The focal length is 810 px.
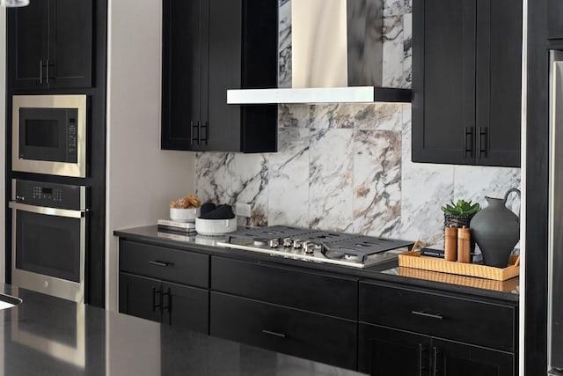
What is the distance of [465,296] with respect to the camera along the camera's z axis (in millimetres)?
3115

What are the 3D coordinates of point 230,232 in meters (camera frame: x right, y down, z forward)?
(-0.28, 0.24, 4.38)

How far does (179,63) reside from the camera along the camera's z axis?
4.55 meters

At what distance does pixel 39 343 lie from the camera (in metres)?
2.27

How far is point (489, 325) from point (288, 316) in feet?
3.17

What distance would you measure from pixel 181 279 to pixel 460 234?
58.8 inches

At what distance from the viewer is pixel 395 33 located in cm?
396

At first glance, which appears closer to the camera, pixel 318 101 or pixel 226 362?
pixel 226 362

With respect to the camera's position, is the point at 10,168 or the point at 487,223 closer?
the point at 487,223

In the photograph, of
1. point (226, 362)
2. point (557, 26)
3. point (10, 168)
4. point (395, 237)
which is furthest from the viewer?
point (10, 168)

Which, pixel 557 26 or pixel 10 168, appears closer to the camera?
pixel 557 26

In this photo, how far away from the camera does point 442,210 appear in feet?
12.3

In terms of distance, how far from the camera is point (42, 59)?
15.4 ft

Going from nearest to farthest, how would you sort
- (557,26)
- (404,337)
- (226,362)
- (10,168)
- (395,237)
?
(226,362)
(557,26)
(404,337)
(395,237)
(10,168)

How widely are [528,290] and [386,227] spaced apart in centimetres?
123

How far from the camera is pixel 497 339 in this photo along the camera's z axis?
303 centimetres

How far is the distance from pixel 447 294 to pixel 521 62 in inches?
37.6

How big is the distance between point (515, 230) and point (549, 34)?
0.83m

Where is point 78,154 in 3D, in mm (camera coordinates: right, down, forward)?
(-1127, -186, 4523)

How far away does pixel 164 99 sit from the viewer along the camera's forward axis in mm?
4648

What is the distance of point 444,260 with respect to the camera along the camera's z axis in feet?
11.1

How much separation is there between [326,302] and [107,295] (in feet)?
4.85

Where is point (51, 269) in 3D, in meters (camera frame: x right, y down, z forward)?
(-1.32, 0.47, 4.68)
